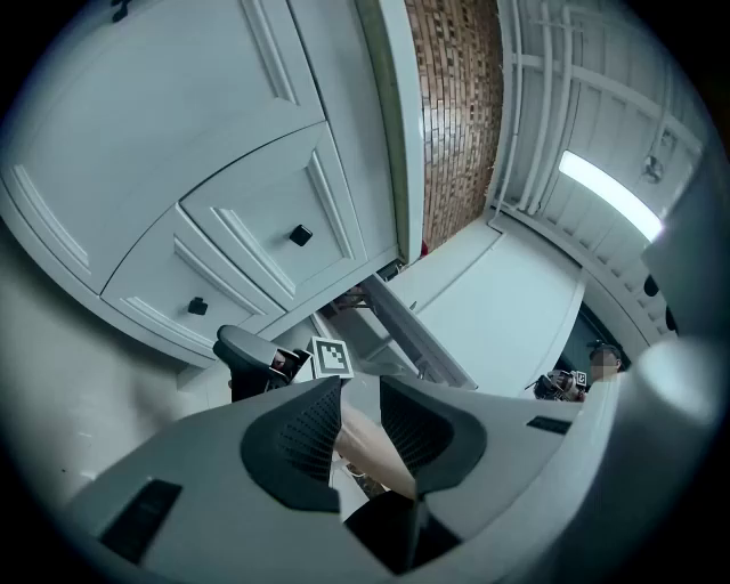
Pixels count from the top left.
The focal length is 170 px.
Of the two, the spot at (351,245) and the spot at (477,164), which one is farther back?
Options: the spot at (477,164) | the spot at (351,245)
Answer:
the spot at (477,164)
Please report the distance between the lens and the spot at (243,249).
Options: 39 cm | 23 cm
Answer:
23 cm
Could you check which is nearer to the camera, the spot at (235,317) or the spot at (305,204)?
Options: the spot at (305,204) | the spot at (235,317)
Answer:
the spot at (305,204)
Say the depth of the spot at (447,217).
Options: 96 cm | 138 cm
Answer:
138 cm
